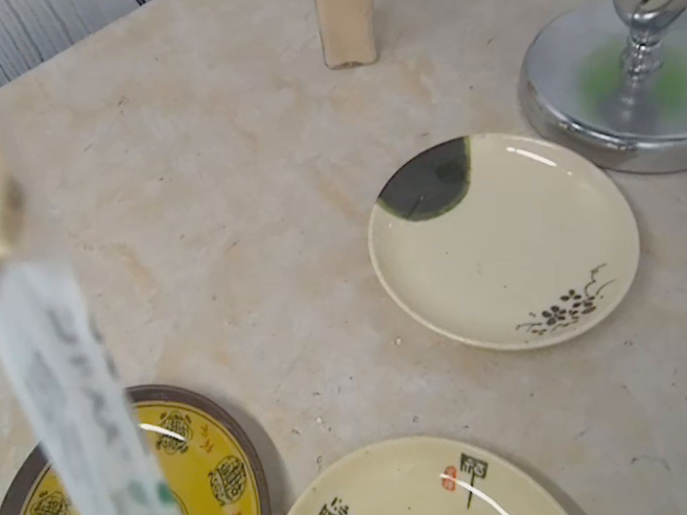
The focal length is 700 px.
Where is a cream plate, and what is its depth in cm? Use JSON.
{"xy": [504, 233], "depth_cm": 42.6}
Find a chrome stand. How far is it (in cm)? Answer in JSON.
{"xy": [643, 76], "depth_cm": 45.4}
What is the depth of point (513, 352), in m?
0.386
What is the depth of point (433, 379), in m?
0.387
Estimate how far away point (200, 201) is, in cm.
50.2
